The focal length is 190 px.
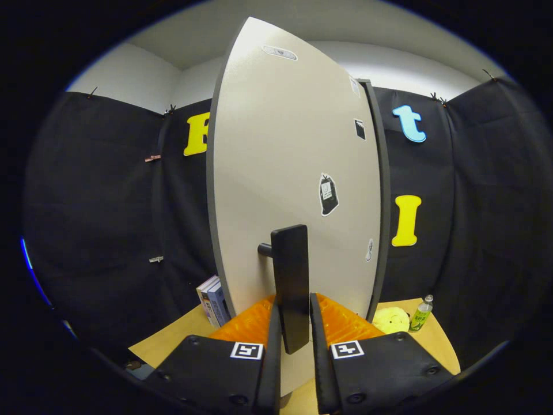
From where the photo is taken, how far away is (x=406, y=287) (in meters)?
0.294

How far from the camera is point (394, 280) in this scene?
305 mm

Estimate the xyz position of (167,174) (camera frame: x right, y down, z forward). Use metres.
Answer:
(-0.258, -0.089, 0.388)

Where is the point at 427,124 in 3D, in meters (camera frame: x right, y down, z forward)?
(0.301, -0.205, 0.259)

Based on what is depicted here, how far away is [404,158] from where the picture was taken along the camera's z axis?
28.6 centimetres

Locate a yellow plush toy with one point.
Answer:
[391, 320]

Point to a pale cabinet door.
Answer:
(293,167)

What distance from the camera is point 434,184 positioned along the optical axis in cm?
27.0

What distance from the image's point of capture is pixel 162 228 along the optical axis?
1.244ft

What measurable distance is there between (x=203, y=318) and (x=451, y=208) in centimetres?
53.3

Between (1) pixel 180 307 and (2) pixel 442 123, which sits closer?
(2) pixel 442 123

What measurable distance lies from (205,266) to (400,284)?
426mm

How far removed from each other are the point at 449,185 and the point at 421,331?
1.038ft

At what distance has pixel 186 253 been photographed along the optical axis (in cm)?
38.4

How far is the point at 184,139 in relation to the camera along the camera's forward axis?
39.3 cm

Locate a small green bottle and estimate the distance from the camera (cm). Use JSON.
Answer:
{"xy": [421, 314], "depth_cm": 14.9}

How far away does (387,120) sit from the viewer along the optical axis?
292mm

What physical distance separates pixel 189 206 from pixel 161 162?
159 millimetres

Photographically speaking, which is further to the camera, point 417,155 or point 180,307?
point 180,307
